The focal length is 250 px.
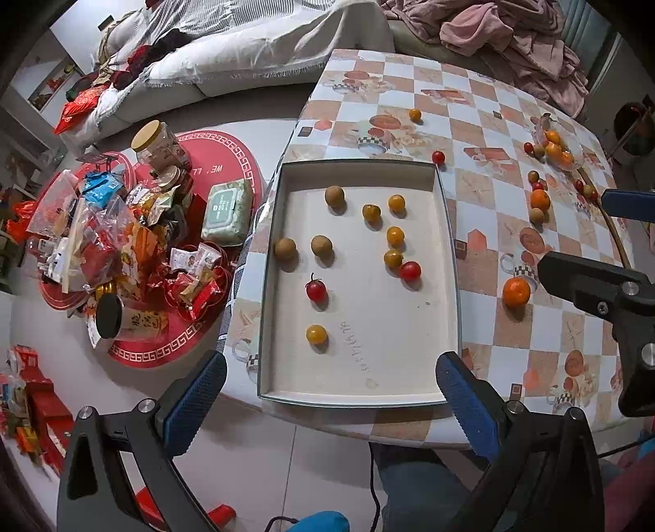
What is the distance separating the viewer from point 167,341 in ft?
1.65

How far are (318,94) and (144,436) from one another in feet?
1.73

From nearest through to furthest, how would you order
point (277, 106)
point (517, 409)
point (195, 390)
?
point (517, 409)
point (195, 390)
point (277, 106)

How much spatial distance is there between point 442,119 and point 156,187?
766mm

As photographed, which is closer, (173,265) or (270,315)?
(270,315)

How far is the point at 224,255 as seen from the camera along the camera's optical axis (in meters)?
0.49

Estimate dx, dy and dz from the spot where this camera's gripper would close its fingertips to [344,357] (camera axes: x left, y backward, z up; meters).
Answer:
(-0.016, -0.135, -0.050)

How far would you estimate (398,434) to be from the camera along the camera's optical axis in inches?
9.41

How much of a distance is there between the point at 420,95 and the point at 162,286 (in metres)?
0.67

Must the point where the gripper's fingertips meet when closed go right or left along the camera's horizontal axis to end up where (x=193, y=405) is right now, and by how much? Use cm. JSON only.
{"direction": "left", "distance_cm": 5.3}

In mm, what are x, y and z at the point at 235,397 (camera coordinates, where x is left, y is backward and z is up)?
(116, -270, -145)

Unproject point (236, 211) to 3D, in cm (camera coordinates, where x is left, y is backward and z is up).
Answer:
(19.7, -49.5, 14.4)

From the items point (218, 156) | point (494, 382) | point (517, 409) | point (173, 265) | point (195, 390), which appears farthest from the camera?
point (218, 156)

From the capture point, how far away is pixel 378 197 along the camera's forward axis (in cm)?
31.5

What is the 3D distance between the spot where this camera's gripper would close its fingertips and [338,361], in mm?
145

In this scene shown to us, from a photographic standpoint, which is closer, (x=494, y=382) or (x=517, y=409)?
(x=517, y=409)

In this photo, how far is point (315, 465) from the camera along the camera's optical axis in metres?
0.71

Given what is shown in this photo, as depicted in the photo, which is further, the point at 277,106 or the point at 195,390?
the point at 277,106

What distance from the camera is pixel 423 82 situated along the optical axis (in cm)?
37.9

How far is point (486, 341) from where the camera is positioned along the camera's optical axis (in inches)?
10.17

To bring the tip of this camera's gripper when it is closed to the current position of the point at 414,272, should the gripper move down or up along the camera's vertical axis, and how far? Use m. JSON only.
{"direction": "up", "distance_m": 0.043}

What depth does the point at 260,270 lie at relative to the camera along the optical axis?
0.31 meters

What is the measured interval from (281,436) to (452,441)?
0.70 m

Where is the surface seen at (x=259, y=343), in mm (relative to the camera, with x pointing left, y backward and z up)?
(72, -247, -66)

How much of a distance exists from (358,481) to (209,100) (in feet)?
7.05

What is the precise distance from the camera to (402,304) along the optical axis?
27.6 centimetres

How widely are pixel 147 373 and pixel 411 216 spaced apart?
3.776 feet
